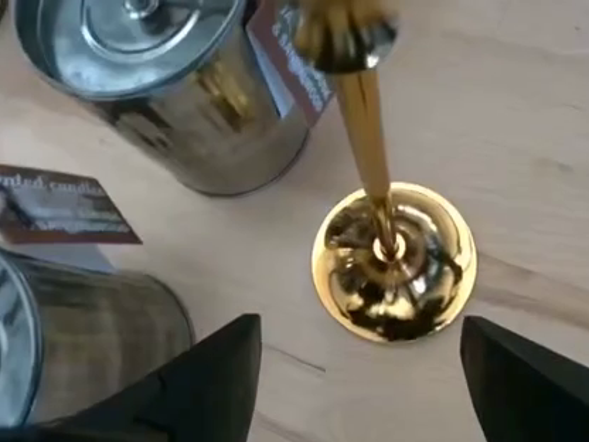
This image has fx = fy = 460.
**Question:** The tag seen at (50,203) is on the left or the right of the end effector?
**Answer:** Left for the tag seen at (50,203).

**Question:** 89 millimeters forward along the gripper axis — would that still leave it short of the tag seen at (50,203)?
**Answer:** no

